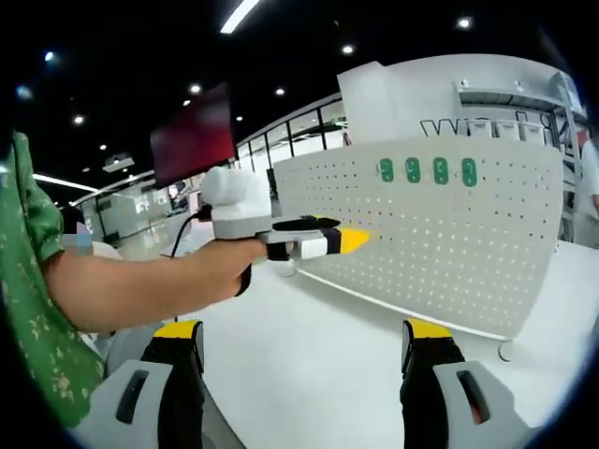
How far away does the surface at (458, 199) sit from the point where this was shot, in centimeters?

About 24.6 cm

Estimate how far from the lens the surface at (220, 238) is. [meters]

About 0.196 m

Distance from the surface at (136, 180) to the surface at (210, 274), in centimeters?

About 563.9 cm

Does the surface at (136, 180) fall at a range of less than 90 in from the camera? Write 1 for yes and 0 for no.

0

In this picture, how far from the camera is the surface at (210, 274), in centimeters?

About 17.8 cm

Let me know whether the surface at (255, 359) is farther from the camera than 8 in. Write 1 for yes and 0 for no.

1

